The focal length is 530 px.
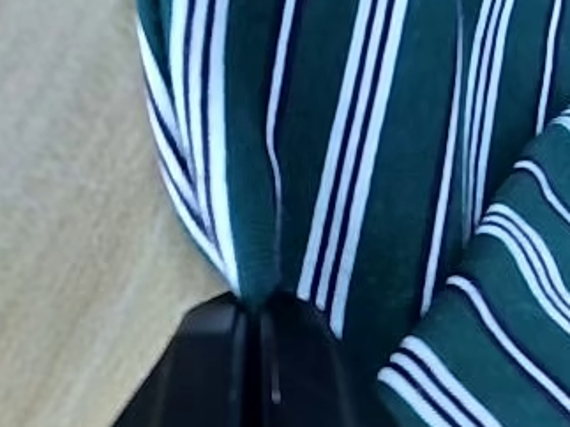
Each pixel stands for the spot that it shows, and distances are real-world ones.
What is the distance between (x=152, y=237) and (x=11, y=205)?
25mm

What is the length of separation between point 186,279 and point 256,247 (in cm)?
1.4

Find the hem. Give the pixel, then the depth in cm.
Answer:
(239,164), 9.9 cm

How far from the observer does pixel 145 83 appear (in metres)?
0.098

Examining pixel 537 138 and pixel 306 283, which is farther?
pixel 537 138

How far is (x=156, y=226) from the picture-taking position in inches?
3.75

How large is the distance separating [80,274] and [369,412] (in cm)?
5.3

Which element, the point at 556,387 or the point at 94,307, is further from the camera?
the point at 556,387

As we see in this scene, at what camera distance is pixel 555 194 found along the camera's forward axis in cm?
13.6

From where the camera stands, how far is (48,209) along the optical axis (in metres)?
0.088

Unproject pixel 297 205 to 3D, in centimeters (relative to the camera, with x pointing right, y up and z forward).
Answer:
(0.2, 0.1, 10.7)

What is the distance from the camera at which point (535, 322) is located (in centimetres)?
12.5

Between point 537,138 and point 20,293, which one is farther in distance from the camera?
point 537,138

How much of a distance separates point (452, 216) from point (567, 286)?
3.3 centimetres

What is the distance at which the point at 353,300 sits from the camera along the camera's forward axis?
10.9 cm

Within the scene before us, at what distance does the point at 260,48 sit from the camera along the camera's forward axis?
10.7 centimetres

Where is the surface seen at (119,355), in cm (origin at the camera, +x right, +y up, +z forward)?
(-2.9, -2.5, 9.0)

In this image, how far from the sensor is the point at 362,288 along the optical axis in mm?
111
